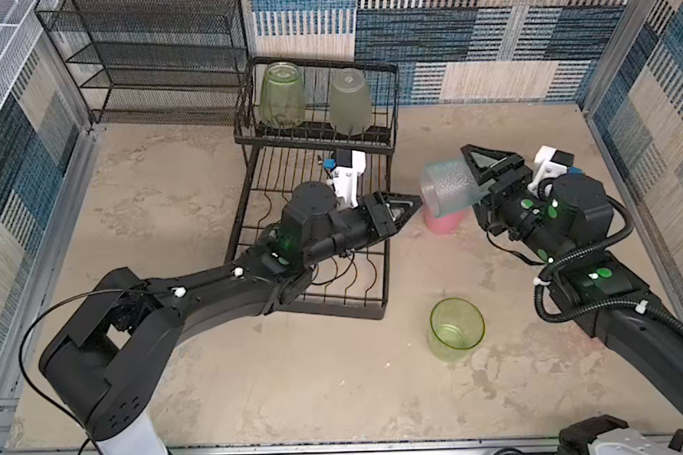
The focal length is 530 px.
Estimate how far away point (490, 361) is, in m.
0.87
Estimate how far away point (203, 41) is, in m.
1.13
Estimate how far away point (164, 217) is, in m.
1.06
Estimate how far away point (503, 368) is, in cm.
86.2
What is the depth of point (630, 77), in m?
1.12
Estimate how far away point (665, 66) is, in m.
1.00
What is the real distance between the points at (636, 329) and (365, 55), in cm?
78.3
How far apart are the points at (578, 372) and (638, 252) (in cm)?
29.4
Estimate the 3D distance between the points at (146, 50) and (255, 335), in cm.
64.7
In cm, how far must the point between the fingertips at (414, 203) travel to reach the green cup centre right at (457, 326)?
25.1
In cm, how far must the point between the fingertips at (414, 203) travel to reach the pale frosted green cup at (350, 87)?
21.4
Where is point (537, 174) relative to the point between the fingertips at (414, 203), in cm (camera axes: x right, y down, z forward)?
15.4, -4.7, -8.3
